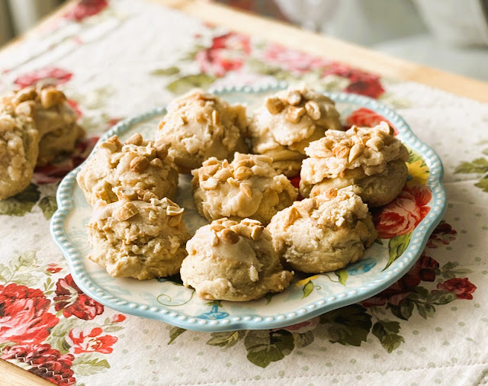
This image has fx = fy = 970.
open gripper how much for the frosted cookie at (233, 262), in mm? 59 millimetres
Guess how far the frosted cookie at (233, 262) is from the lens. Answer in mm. 537 millimetres
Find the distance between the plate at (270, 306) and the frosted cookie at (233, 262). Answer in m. 0.033 metres
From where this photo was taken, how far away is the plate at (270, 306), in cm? 54.2 centimetres
